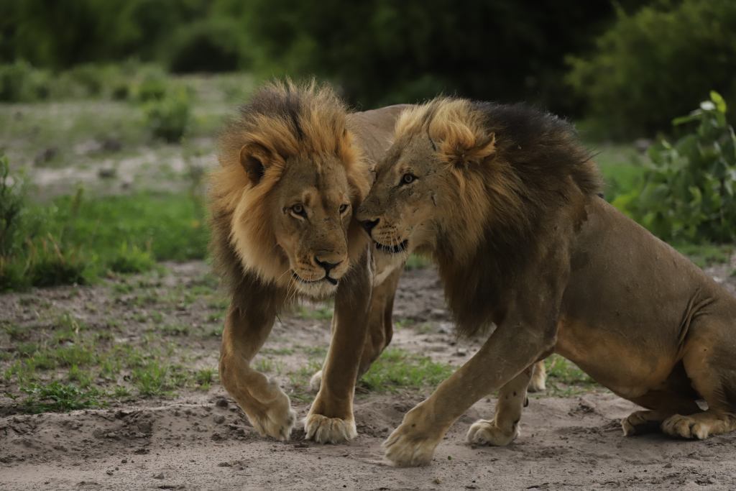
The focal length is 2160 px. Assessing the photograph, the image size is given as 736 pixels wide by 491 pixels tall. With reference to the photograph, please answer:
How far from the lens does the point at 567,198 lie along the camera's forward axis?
7930 mm

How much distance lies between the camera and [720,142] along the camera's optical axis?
13508mm

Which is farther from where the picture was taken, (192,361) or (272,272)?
(192,361)

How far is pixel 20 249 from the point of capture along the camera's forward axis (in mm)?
12312

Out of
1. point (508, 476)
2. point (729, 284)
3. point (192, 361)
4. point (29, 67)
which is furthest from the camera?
point (29, 67)

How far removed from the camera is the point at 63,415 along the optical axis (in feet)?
27.1

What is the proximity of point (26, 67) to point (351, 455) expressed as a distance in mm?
25656

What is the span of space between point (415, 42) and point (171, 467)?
757 inches

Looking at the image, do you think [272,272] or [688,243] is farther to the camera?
[688,243]

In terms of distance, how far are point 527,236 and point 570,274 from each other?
348mm

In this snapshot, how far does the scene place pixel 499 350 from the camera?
7.44 metres

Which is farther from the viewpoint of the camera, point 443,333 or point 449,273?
point 443,333

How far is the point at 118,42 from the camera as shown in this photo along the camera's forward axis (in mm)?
47000

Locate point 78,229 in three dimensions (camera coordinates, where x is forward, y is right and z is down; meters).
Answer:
(14.97, -2.00, -0.11)

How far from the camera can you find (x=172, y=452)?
770 cm

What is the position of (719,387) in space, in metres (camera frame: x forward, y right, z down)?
(8.07, 1.31, 0.53)

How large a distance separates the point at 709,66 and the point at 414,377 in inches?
507

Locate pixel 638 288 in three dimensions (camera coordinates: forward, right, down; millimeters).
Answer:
(8148, 1021, 163)

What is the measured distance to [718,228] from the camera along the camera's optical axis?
13867 millimetres

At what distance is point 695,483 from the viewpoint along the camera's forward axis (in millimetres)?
6969

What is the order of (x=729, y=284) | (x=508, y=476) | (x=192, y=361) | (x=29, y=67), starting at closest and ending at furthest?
1. (x=508, y=476)
2. (x=192, y=361)
3. (x=729, y=284)
4. (x=29, y=67)

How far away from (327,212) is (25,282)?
4680 millimetres

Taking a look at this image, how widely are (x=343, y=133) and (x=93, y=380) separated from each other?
2.11 m
